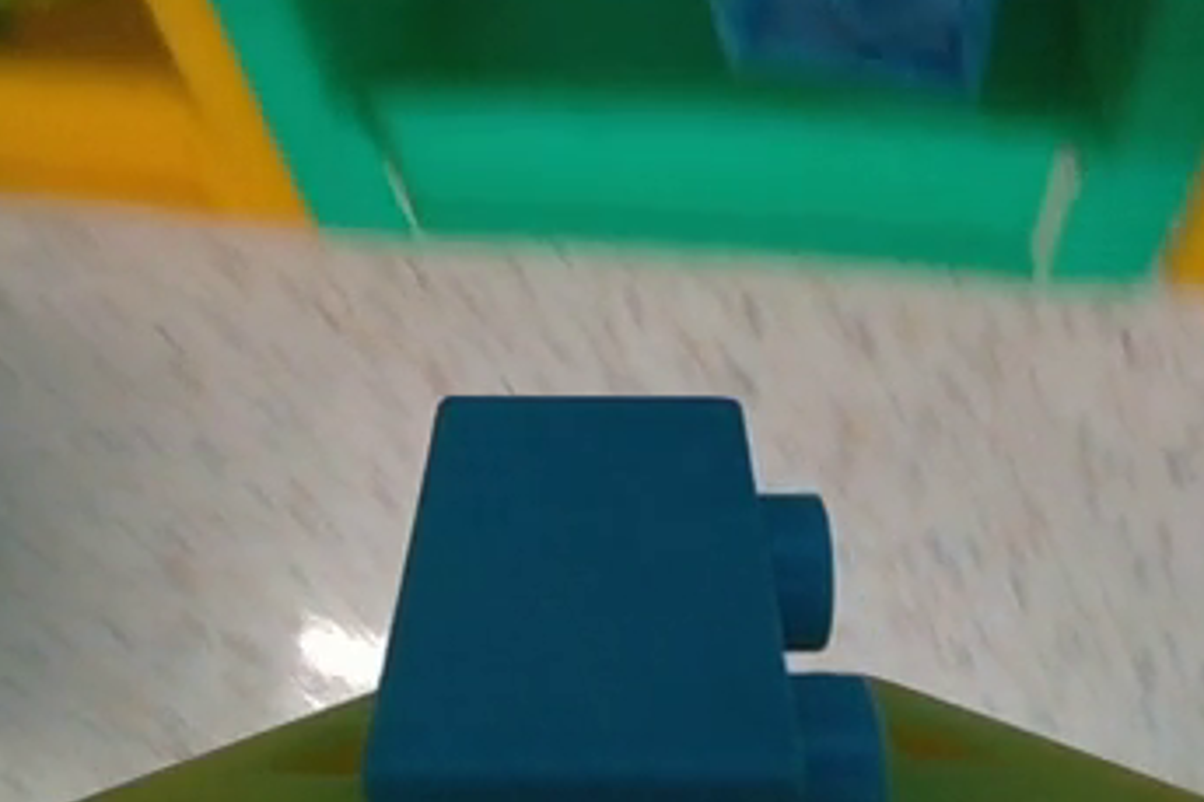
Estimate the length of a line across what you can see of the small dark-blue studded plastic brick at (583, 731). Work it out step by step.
Actual size ≈ 2.6 cm
Opposite edges: (372, 731), (883, 731)
Apparent size = 883 − 372 = 511 px
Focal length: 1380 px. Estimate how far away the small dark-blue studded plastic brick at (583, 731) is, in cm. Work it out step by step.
Depth = focal length × actual size ÷ apparent size = 1380 × 2.6 ÷ 511 = 7.0 cm
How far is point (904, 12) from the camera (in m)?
0.175
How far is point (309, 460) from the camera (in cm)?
25.0
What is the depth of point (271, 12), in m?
0.168
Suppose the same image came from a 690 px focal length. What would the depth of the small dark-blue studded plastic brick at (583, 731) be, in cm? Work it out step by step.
Depth = focal length × actual size ÷ apparent size = 690 × 2.6 ÷ 511 = 3.5 cm
